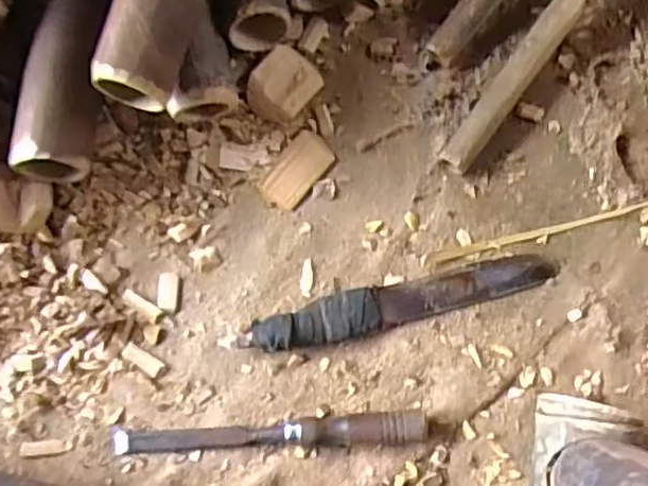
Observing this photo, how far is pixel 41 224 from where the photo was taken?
53.8 cm

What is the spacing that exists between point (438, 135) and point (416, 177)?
0.043 m

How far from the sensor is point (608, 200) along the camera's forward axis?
0.564 metres

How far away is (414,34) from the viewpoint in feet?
1.945

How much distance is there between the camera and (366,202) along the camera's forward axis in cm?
56.6

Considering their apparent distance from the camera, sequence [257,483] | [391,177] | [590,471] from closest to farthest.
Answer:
[590,471] → [257,483] → [391,177]

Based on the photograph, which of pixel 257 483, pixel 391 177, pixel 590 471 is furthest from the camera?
pixel 391 177

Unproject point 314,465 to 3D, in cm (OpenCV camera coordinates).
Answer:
(-0.7, 17.6, 52.1)

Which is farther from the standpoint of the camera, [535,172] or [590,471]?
[535,172]

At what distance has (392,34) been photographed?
0.593 meters

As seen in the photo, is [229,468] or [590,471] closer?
[590,471]

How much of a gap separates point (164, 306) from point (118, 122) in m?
0.160

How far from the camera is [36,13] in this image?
51.3 centimetres

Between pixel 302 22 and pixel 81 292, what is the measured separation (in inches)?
11.87

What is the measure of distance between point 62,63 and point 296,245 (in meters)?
0.230

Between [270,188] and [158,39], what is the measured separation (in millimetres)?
156

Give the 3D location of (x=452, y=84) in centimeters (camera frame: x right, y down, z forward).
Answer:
(11.4, -14.0, 58.2)

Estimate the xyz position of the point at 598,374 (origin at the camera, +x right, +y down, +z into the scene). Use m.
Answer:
(0.224, 0.107, 0.533)

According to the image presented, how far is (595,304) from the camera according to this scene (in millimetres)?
545

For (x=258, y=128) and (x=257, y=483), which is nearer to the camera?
(x=257, y=483)

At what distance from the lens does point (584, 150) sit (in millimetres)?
568

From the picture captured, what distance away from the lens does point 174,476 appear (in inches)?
20.39

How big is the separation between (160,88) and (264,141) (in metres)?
0.123
